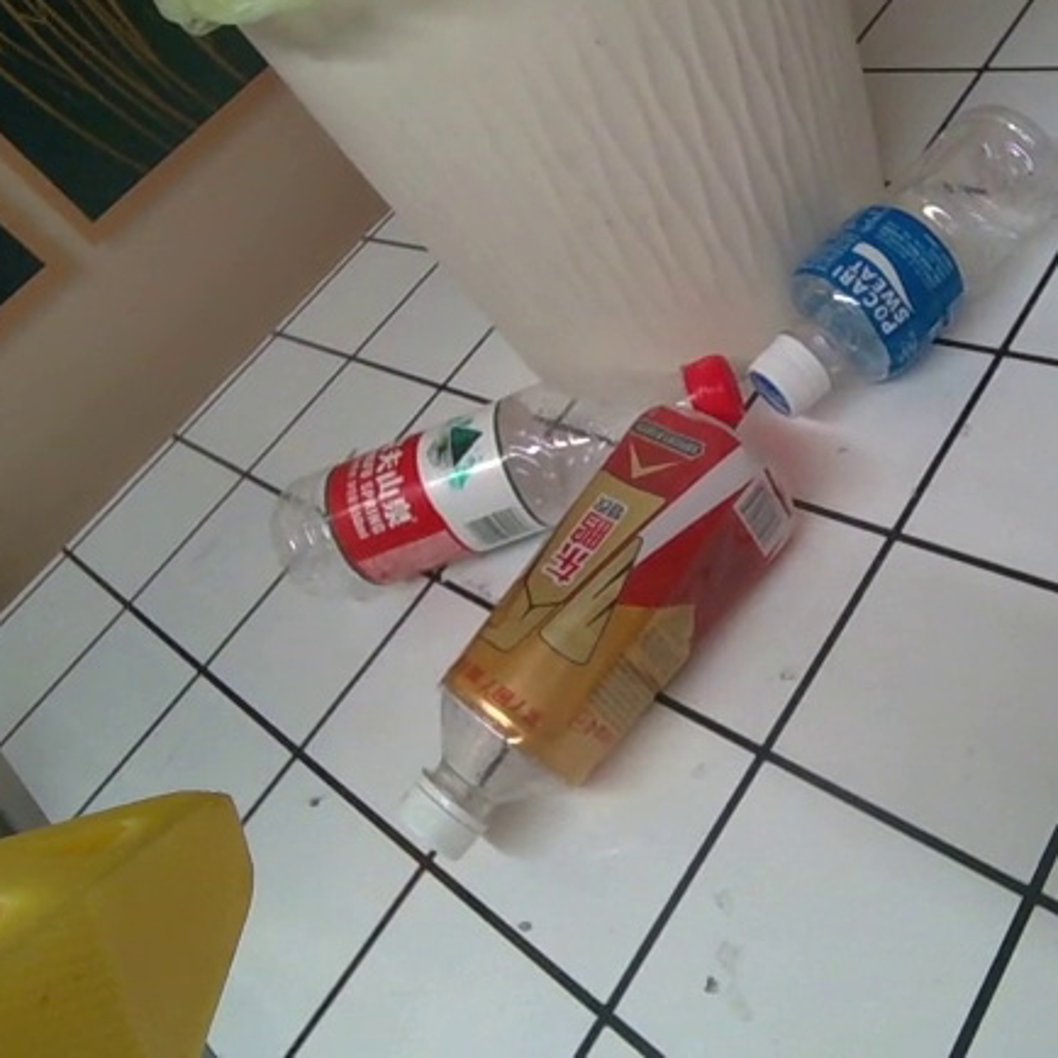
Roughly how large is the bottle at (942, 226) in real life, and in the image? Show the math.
True span ≈ 16.4 cm
Endpoints: (767, 402), (1040, 129)
Apparent span = √((1040 - 767)² + (402 - 129)²) = 386 px
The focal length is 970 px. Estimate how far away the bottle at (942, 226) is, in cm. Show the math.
Distance from the camera = focal length × true span / apparent span = 970 × 16.4 / 386 = 41.2 cm
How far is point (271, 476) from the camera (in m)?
0.58
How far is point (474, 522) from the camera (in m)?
0.42
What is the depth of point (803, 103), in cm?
39.2
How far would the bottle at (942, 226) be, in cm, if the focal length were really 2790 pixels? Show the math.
Distance from the camera = focal length × true span / apparent span = 2790 × 16.4 / 386 = 118.5 cm
